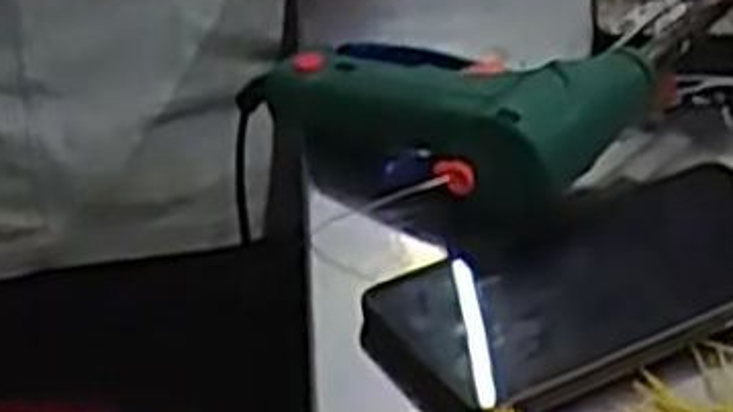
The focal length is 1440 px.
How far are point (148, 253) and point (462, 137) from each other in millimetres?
329

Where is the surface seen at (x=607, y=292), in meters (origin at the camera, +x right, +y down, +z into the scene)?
(0.089, 0.032, 0.530)

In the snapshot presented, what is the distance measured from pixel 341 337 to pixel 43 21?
1.209 ft

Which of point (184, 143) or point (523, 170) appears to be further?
point (184, 143)

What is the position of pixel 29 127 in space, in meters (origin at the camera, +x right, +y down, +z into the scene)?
(-0.182, -0.042, 0.802)

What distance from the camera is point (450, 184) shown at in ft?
1.75

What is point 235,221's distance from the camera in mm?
804

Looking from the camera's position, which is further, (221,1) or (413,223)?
(221,1)

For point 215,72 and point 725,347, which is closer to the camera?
point 725,347

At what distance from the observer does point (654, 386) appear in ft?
1.54

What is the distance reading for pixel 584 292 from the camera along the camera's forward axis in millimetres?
524

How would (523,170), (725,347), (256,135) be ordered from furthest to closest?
1. (256,135)
2. (523,170)
3. (725,347)

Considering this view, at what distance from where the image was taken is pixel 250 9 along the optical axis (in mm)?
809

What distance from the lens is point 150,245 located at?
81.7cm

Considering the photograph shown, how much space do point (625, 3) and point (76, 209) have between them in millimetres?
319

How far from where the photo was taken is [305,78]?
614mm

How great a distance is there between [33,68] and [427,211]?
31.7 cm

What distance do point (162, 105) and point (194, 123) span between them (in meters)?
0.02

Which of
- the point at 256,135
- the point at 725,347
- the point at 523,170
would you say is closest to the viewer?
the point at 725,347

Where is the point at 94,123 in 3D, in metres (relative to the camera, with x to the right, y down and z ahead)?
(-0.148, -0.045, 0.808)

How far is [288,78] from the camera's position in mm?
622

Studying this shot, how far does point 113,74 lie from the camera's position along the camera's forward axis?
804 millimetres

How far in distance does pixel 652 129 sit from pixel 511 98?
0.12 m
